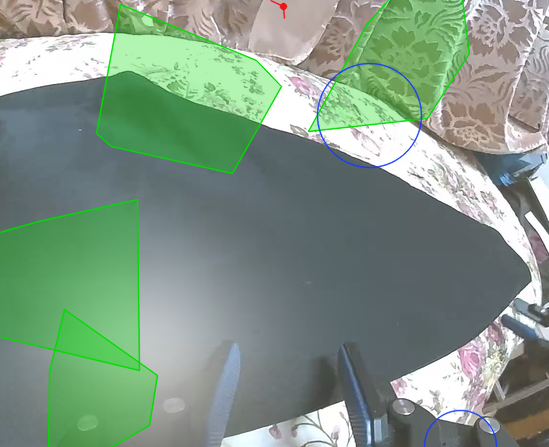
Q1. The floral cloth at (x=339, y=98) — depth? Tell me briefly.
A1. 19.5 in from the camera.

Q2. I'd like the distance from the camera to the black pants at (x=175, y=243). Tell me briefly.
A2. The depth is 5.7 in.

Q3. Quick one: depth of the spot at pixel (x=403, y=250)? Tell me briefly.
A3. Approximately 9.0 in.

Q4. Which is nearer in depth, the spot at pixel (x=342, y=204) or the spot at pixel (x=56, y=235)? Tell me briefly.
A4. The spot at pixel (x=56, y=235) is closest.

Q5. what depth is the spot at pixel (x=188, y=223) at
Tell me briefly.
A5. Maybe 6.1 in.

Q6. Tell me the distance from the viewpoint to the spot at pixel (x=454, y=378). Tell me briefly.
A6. It's 7.5 in away.

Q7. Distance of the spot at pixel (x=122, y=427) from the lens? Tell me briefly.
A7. Somewhere near 2.3 in.

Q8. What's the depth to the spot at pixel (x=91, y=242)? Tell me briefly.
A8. The spot at pixel (x=91, y=242) sits about 4.8 in away.

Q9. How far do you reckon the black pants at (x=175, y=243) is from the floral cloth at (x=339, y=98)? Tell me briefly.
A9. That's roughly 17.9 in.

